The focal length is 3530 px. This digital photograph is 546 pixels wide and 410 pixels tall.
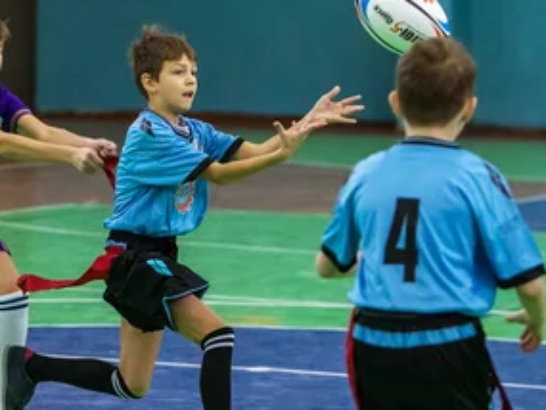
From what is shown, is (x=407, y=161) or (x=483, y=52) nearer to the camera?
(x=407, y=161)

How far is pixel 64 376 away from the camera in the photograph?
47.7ft

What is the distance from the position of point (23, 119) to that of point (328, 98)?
281cm

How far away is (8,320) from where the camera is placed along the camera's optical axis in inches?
585

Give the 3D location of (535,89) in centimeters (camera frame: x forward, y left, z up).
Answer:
(4387, -325, 143)

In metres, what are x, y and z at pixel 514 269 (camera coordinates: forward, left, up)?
(9.68, -0.66, -0.18)

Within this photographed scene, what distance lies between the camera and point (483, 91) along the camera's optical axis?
4446 centimetres

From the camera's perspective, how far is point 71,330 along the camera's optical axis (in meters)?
20.0

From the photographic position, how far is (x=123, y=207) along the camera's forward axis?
45.3ft

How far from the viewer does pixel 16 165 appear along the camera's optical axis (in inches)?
1466

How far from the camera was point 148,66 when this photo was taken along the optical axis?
13810mm

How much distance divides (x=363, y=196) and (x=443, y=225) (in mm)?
286

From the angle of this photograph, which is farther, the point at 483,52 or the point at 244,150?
the point at 483,52

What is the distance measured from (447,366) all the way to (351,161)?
2892 centimetres

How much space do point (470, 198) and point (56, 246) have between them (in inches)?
656

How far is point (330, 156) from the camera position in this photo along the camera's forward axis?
130 feet

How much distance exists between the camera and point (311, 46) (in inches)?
1821

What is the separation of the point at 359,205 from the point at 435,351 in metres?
0.48

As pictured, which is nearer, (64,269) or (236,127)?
(64,269)

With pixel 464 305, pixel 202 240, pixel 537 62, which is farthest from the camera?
pixel 537 62

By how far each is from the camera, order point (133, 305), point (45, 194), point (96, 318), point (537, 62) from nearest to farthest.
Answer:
point (133, 305) < point (96, 318) < point (45, 194) < point (537, 62)

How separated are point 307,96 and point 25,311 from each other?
104ft

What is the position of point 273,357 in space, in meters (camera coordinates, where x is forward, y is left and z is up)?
(18.61, 0.00, -0.80)
